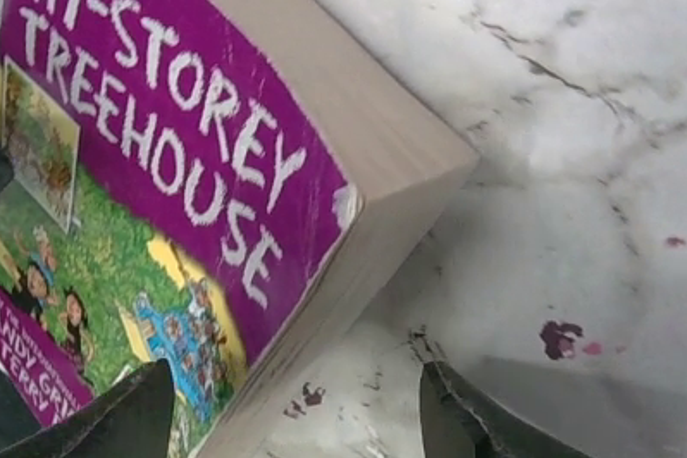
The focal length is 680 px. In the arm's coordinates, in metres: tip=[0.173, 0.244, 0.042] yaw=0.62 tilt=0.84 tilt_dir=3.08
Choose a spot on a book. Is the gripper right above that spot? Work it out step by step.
Book: at (229, 174)
Spot straight below the gripper: (371, 335)
Gap right in the picture ≈ -0.012 m
Gap up in the picture ≈ 0.045 m
Picture right, in the arm's axes = (cos(yaw), sin(yaw)) = (cos(0.62), sin(0.62)) = (0.814, 0.581)
Picture up, in the arm's axes = (-sin(yaw), cos(yaw)) = (-0.581, 0.814)
Move = gap right × picture right + gap up × picture up = -0.012 × (0.814, 0.581) + 0.045 × (-0.581, 0.814) = (-0.036, 0.030) m
Target = tip + move = (0.173, 0.244) + (-0.036, 0.030) = (0.137, 0.274) m
Distance to move = √((-0.036)² + 0.030²) = 0.047 m
Lined up (within 0.02 m)? 0.047 ≥ 0.02, so no
